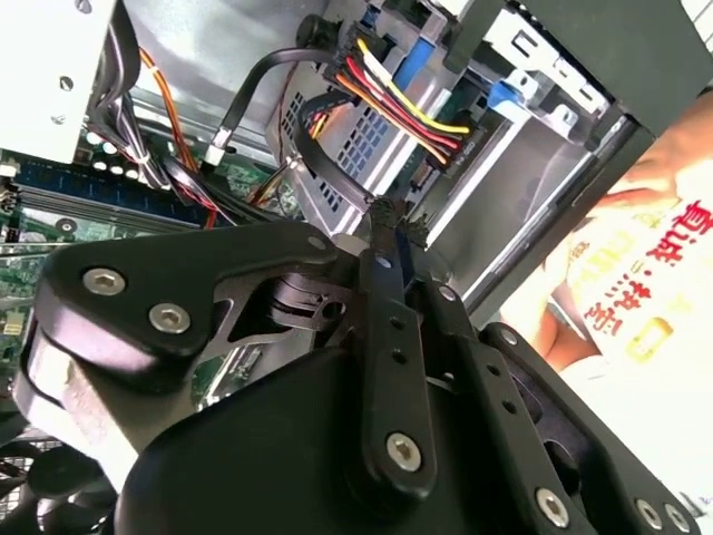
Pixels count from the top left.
What distance separates point x=681, y=144 from the camera in cm?
58.3 cm
Tell me how far into the scene point x=389, y=299 sits, measured from the camera. In cm, please.
9.9 cm
How far off is point x=599, y=146 from whoever took this picture in cm?
20.5 cm
is point x=439, y=375 closer than 7.9 cm to the camera
Reply YES or NO.
NO
